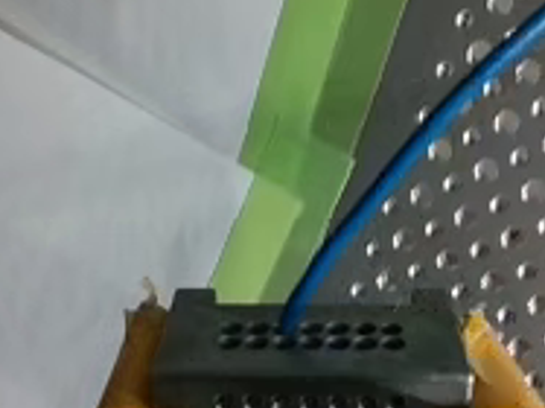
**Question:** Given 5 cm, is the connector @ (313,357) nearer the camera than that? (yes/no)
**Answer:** No

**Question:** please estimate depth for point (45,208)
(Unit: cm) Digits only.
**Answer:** 45.6

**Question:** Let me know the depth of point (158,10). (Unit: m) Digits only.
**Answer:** 0.397

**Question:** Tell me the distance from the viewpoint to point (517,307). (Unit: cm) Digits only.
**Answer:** 34.6

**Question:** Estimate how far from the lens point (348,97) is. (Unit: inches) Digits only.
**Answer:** 14.2

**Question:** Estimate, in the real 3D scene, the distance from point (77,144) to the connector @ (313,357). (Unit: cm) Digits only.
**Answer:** 33.7

